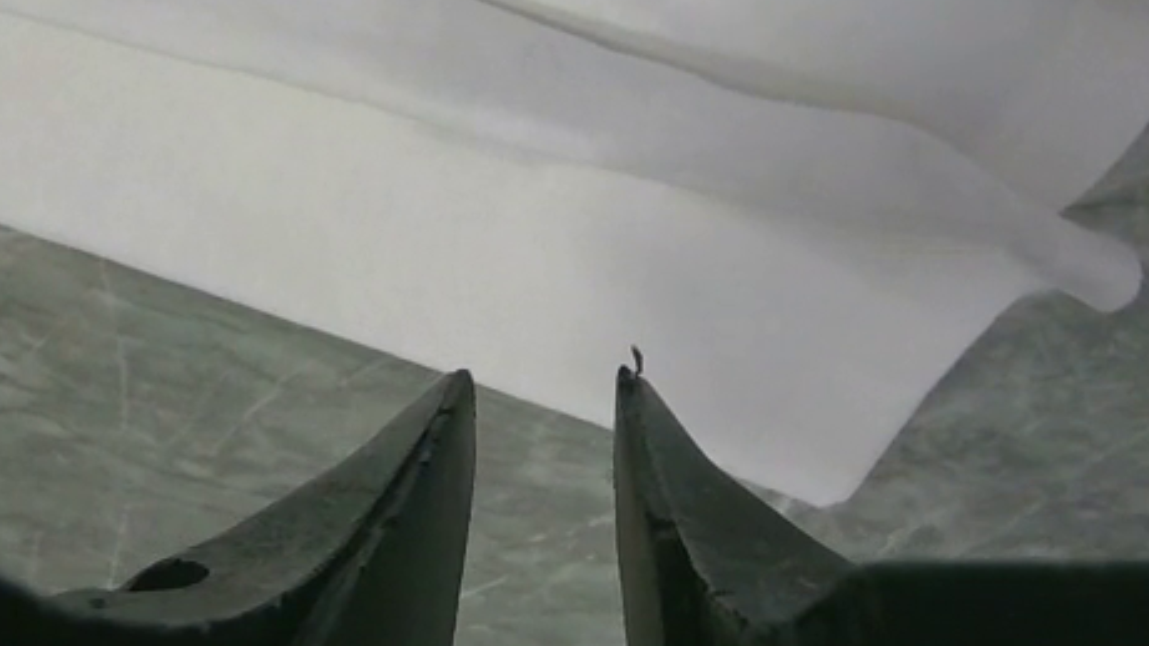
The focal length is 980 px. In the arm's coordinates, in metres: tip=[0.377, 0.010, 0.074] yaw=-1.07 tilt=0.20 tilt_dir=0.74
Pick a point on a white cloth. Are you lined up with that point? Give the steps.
White cloth: pixel (514, 31)
Going straight down, the gripper lands at: (566, 176)
Offset right in the image ≈ -0.009 m
Offset up in the image ≈ 0.031 m
Image right, in the arm's axes = (cos(yaw), sin(yaw)) = (cos(-1.07), sin(-1.07)) = (0.480, -0.877)
Image up, in the arm's axes = (-sin(yaw), cos(yaw)) = (0.877, 0.480)
Move = offset right · image right + offset up · image up = -0.009 · (0.480, -0.877) + 0.031 · (0.877, 0.480) = (0.023, 0.023) m
Target = tip + move = (0.377, 0.010) + (0.023, 0.023) = (0.400, 0.033) m
Distance to move = √(0.023² + 0.023²) = 0.033 m
Lined up (within 0.02 m)? 0.033 ≥ 0.02, so no
